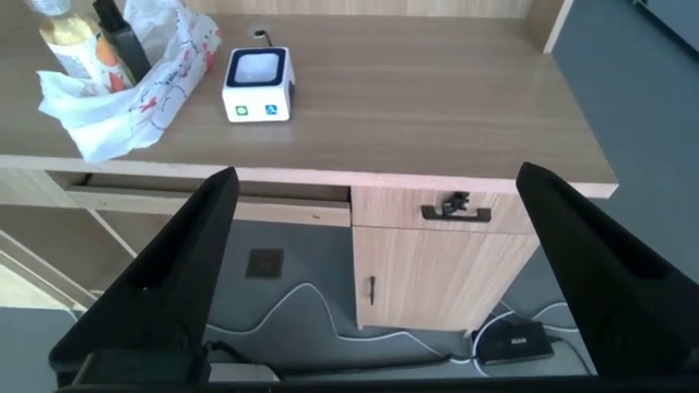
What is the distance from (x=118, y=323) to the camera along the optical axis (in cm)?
6.6

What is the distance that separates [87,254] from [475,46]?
1077 mm

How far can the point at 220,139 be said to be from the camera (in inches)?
19.62

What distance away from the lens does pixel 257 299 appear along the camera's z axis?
999mm

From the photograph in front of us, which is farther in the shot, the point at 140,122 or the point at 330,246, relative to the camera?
the point at 330,246

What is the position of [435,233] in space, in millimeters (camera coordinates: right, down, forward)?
(138, 64, 570)

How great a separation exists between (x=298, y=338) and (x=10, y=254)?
688mm

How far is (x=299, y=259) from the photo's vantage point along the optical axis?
1072 millimetres

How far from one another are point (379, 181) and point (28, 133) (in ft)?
1.642

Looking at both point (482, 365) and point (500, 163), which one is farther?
point (482, 365)

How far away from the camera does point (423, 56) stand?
63.8 cm

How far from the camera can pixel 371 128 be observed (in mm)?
515

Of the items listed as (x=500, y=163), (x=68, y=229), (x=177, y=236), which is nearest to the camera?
(x=177, y=236)

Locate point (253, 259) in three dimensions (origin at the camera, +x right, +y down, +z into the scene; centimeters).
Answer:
(-28.5, 19.9, 107.1)

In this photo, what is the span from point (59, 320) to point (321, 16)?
40.52 inches

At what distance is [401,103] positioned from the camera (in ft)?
1.814

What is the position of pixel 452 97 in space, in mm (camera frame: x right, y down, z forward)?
(163, -150, 560)

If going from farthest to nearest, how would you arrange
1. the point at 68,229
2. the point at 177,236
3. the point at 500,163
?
the point at 68,229, the point at 500,163, the point at 177,236

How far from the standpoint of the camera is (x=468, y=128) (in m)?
0.516

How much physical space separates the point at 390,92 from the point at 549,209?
49.9 centimetres

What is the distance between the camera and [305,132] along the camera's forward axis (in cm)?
50.9

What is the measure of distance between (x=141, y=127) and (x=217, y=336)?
0.658 m
